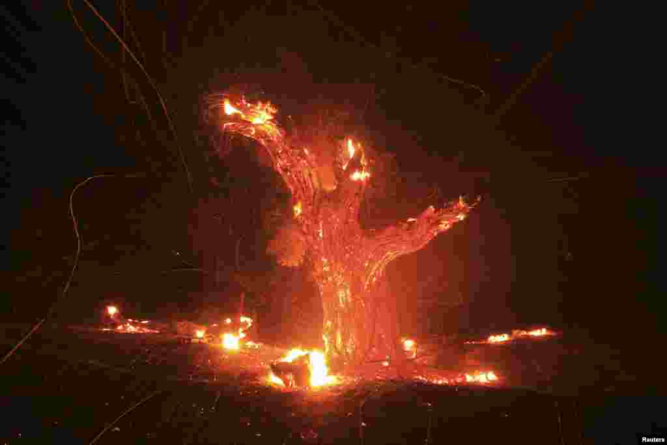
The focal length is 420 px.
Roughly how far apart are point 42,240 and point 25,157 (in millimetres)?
1782

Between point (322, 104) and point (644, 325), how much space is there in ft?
25.0

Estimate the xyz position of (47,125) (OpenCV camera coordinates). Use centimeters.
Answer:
(-602, -205, 895)

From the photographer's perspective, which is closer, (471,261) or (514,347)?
(514,347)

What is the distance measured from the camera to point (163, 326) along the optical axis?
8.21 m

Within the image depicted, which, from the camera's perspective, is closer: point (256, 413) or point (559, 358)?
point (256, 413)

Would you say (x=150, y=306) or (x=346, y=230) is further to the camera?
(x=150, y=306)

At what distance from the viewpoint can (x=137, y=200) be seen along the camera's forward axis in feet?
30.9

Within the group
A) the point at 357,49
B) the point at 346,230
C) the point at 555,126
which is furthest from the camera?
the point at 555,126

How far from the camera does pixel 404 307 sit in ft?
28.8

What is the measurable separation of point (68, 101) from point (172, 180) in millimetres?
2642

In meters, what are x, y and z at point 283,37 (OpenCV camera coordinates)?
(-0.82, -2.99, 6.86)

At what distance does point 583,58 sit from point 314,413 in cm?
749

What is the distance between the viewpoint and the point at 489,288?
9406 mm

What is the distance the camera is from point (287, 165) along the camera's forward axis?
5992mm

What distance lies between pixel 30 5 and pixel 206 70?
3.30 m

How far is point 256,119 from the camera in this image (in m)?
5.93

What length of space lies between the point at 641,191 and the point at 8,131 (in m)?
12.5

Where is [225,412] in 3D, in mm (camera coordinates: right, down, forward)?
(-958, 1690, 3770)

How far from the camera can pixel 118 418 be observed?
11.9 feet

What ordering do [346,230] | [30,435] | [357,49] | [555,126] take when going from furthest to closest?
[555,126] → [357,49] → [346,230] → [30,435]

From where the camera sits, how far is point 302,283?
864cm

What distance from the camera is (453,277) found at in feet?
30.5
